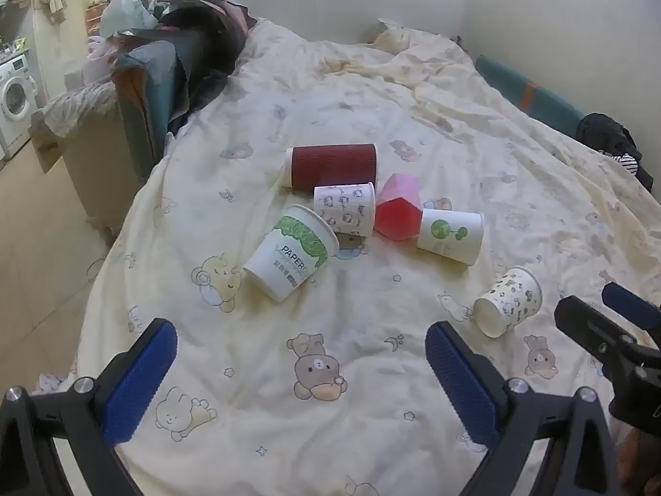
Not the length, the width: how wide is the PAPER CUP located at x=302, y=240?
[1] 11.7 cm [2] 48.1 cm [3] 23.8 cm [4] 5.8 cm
[4]
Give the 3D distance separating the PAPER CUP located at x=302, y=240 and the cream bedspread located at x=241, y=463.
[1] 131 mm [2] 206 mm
[2]
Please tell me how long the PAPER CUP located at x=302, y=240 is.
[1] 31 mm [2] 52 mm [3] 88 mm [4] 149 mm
[3]
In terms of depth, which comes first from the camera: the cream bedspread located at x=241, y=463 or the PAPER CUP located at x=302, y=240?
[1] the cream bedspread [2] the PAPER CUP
[1]
